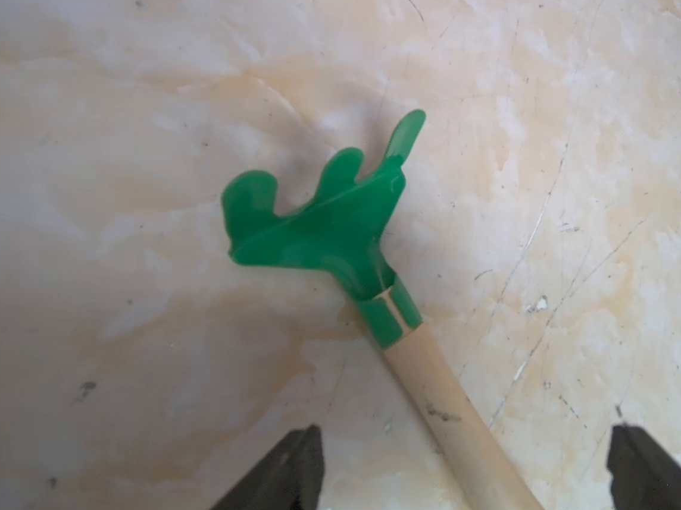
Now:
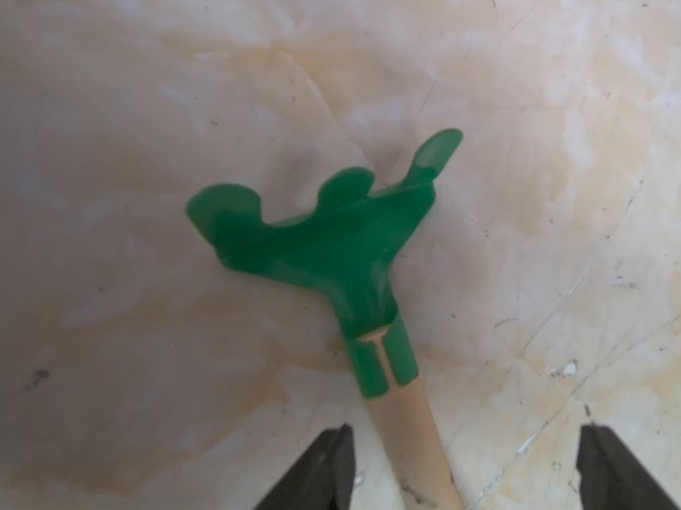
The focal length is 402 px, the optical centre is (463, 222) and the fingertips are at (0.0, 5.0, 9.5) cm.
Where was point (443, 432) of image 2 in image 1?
[453, 369]
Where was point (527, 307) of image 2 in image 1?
[497, 259]
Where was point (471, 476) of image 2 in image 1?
[480, 406]
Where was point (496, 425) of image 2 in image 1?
[492, 360]
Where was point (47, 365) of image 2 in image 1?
[92, 377]
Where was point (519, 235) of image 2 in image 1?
[479, 201]
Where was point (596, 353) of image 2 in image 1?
[560, 288]
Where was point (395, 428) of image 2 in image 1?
[415, 365]
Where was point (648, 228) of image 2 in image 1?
[579, 181]
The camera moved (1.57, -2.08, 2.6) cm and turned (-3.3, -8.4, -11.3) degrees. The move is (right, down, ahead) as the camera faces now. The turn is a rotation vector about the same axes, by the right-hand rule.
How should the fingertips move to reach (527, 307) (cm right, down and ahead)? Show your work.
Match in image 1: (497, 259)
Lens distortion: small
With the camera's turn undone = (497, 259) rotated by (3.3, 8.4, 11.3) degrees = (551, 248)
Disparity in y = 248 - 307 = -59 px
Pixels from centre = 248 - 222 = 26 px
Depth = (focal length * move down - pixels from centre * move ahead) / disparity = (402 * (-2.08) - 26 * 2.6) / (-59) = (-836.16 - 67.6) / (-59) = -903.76 / (-59) = 15.3 cm
Right of the camera: about 2.4 cm
Down from the camera: about 3.0 cm
From the fingertips = (right, down, depth) - fingertips = (2.4, 3.0, 15.3) - (0.0, 5.0, 9.5) = (2.4, -2.0, 5.8) cm
Between the fingers? no
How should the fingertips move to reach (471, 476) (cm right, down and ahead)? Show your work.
Match in image 1: (480, 406)
Lens distortion: small
With the camera's turn undone = (480, 406) rotated by (3.3, 8.4, 11.3) degrees = (504, 386)
Disparity in y = 386 - 476 = -90 px
Pixels from centre = 386 - 222 = 164 px
Depth = (focal length * move down - pixels from centre * move ahead) / disparity = (402 * (-2.08) - 164 * 2.6) / (-90) = (-836.16 - 426.4) / (-90) = -1262.56 / (-90) = 14.0 cm
Right of the camera: about 0.3 cm
Down from the camera: about 8.3 cm
From the fingertips = (right, down, depth) - fingertips = (0.3, 8.3, 14.0) - (0.0, 5.0, 9.5) = (0.3, 3.3, 4.5) cm
Between the fingers? no
